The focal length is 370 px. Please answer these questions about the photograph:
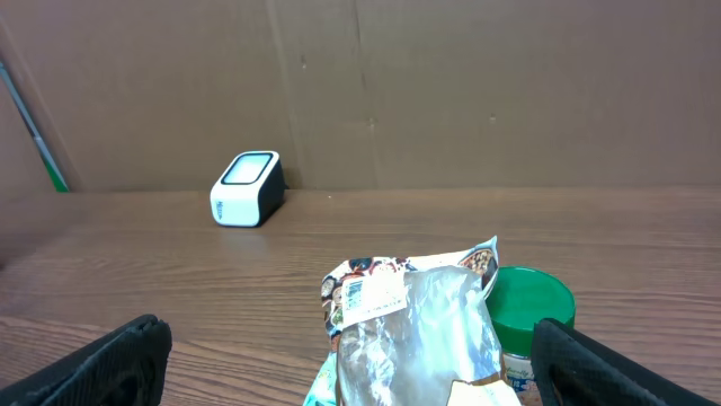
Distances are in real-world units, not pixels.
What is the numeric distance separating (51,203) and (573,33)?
1.080m

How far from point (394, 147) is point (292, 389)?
428 mm

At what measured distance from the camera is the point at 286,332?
0.364m

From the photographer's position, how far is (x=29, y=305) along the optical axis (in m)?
0.466

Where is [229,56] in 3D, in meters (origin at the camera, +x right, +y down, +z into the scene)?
(-0.227, -0.256, 0.644)

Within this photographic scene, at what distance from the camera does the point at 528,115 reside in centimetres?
54.8

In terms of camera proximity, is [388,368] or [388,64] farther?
[388,64]

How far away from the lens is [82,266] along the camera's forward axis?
1.767 ft

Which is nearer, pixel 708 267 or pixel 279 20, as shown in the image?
pixel 708 267

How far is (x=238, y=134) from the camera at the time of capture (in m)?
0.709

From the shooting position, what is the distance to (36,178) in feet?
3.092

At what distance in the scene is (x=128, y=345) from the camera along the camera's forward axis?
7.7cm

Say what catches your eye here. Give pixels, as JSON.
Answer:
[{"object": "clear bag", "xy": [428, 328]}]

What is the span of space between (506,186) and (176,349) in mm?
518

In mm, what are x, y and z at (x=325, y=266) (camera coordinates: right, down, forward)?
(-41, 82, 459)

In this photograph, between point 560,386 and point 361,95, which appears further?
point 361,95

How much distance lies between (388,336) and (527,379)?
9.7 centimetres

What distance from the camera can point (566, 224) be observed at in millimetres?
471
